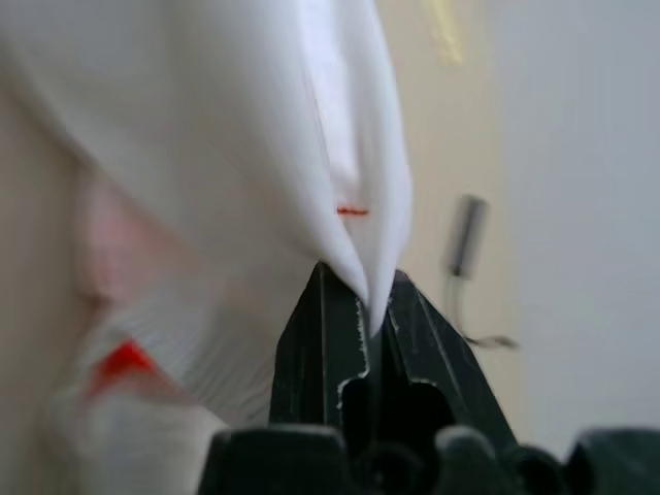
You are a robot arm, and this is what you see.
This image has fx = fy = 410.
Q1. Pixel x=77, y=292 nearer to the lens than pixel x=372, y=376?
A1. nope

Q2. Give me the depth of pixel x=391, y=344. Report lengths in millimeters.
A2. 64

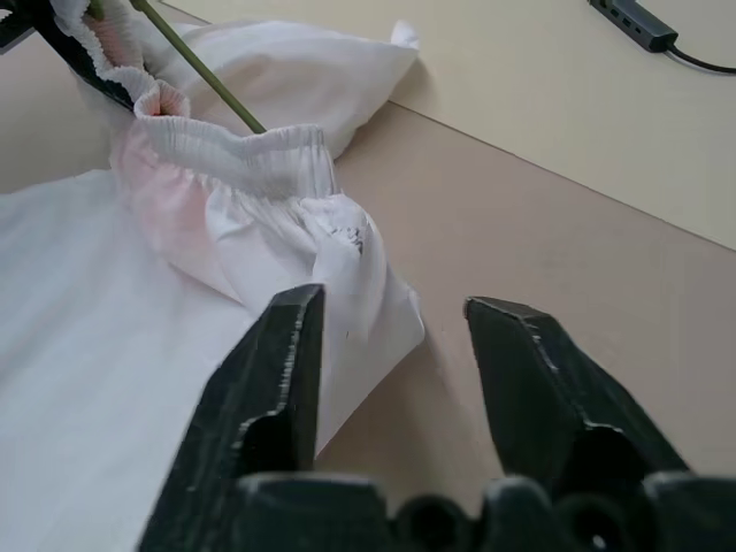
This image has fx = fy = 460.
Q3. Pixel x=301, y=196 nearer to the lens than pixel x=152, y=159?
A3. yep

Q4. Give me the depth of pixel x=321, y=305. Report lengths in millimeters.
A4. 93

